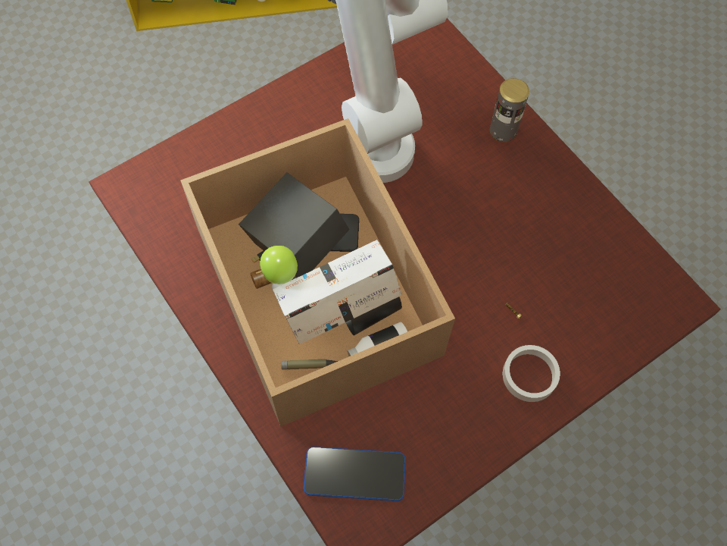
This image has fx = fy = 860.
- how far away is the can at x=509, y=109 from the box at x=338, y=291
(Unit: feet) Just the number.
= 1.6
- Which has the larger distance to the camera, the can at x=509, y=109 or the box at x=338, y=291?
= can
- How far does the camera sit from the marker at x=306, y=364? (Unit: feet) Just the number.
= 4.7
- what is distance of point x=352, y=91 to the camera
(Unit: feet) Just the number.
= 5.5
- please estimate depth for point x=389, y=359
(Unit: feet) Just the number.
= 4.4
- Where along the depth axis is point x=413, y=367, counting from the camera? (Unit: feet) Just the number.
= 4.7
